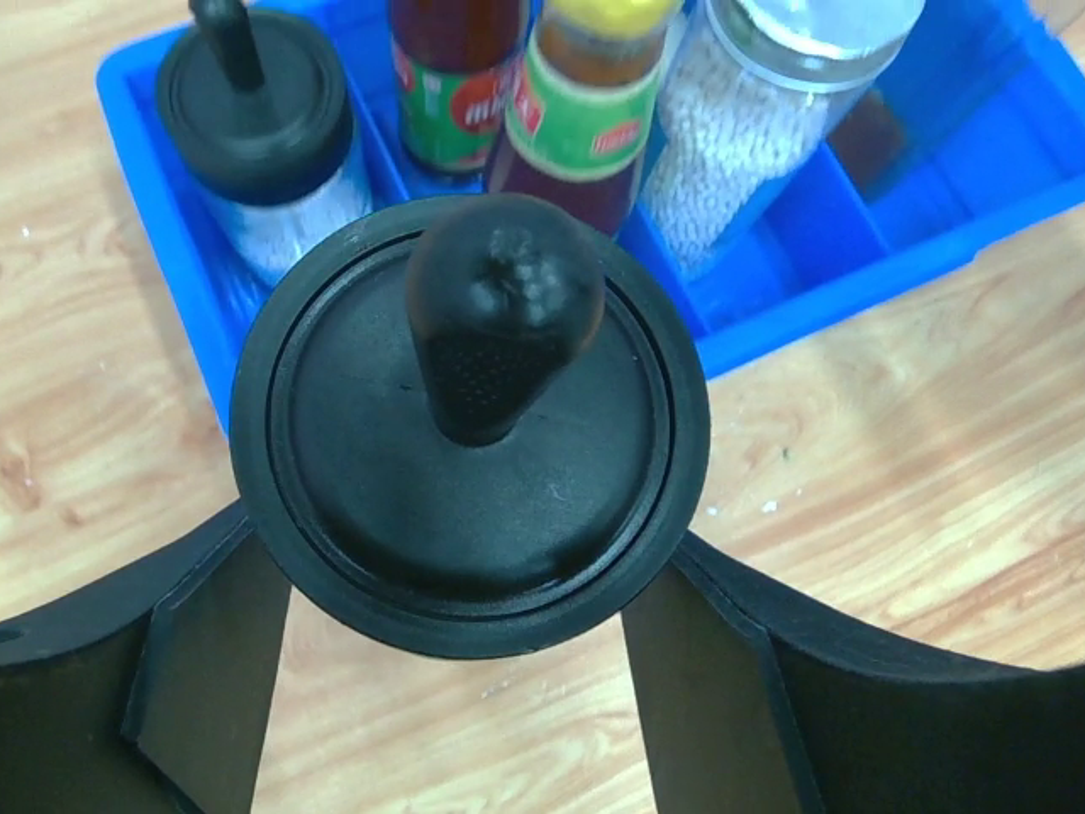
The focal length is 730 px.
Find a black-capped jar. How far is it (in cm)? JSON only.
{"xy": [468, 424], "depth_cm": 7.6}
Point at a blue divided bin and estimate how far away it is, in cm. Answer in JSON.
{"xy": [912, 221], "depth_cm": 34.8}
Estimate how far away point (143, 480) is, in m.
0.32
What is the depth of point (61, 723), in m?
0.06
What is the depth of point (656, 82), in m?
0.19
